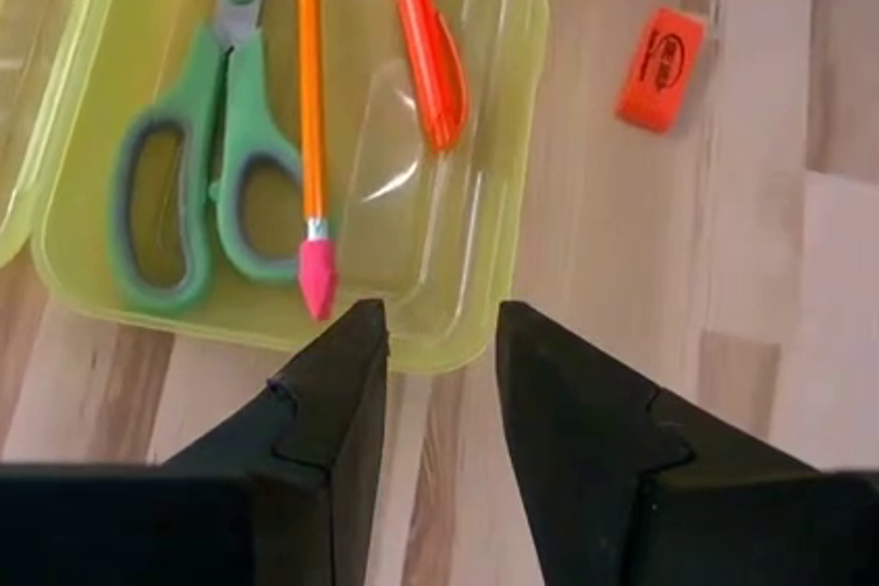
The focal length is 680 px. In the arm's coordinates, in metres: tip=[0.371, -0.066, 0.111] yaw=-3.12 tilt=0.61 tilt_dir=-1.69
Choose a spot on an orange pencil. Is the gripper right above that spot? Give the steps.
Orange pencil: pixel (318, 250)
Spot straight below the gripper: (387, 364)
Error right in the picture: about -0.023 m
Error up in the picture: about 0.035 m
Picture right, in the arm's axes = (cos(yaw), sin(yaw)) = (cos(-3.12), sin(-3.12)) = (-1.000, -0.022)
Picture up, in the arm's axes = (-sin(yaw), cos(yaw)) = (0.022, -1.000)
Move = error right * picture right + error up * picture up = -0.023 * (-1.000, -0.022) + 0.035 * (0.022, -1.000) = (0.024, -0.034) m
Goal = tip + move = (0.371, -0.066) + (0.024, -0.034) = (0.395, -0.100) m
Length of the move = sqrt(0.024^2 + (-0.034)^2) = 0.042 m
Lined up (within 0.02 m)? 0.042 >= 0.02, so no
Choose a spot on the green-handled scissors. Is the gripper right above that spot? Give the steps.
Green-handled scissors: pixel (223, 77)
Spot straight below the gripper: (387, 364)
Error right in the picture: about -0.059 m
Error up in the picture: about 0.098 m
Picture right, in the arm's axes = (cos(yaw), sin(yaw)) = (cos(-3.12), sin(-3.12)) = (-1.000, -0.022)
Picture up, in the arm's axes = (-sin(yaw), cos(yaw)) = (0.022, -1.000)
Move = error right * picture right + error up * picture up = -0.059 * (-1.000, -0.022) + 0.098 * (0.022, -1.000) = (0.061, -0.097) m
Goal = tip + move = (0.371, -0.066) + (0.061, -0.097) = (0.432, -0.163) m
Length of the move = sqrt(0.061^2 + (-0.097)^2) = 0.115 m
Lined up (within 0.02 m)? 0.115 >= 0.02, so no
